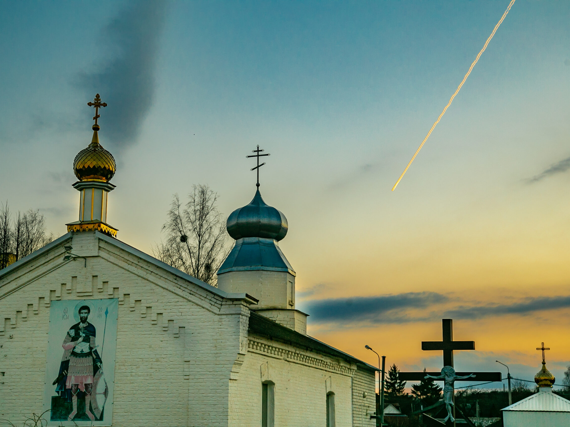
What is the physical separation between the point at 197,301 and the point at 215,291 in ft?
1.83

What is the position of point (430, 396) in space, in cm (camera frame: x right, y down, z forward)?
(1595, 2005, 7718)

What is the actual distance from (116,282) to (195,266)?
14.7 m

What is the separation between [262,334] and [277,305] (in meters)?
9.08

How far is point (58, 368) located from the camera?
16.9m

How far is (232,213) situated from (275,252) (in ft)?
7.93

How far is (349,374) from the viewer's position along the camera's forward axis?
85.4ft

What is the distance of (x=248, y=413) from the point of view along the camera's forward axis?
16.7m

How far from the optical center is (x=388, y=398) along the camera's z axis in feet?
252

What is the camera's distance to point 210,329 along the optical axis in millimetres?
16222

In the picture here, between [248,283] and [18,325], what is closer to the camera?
[18,325]

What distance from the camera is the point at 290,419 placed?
19.7 meters

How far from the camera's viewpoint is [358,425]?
87.3 ft

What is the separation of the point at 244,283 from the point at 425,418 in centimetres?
946

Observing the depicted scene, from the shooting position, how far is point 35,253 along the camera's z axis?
17.7 metres

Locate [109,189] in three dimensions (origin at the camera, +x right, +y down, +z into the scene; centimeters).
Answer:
(-470, -63, 1881)

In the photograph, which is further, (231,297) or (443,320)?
(443,320)

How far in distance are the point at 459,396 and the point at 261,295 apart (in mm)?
57783

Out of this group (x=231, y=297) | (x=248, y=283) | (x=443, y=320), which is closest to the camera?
(x=231, y=297)

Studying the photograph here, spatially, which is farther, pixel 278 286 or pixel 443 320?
pixel 278 286

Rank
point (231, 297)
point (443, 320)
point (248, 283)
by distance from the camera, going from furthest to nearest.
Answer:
point (248, 283) > point (443, 320) > point (231, 297)

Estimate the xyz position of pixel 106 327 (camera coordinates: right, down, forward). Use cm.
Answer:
(-430, 276, 1695)

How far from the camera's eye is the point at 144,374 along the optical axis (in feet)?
53.8
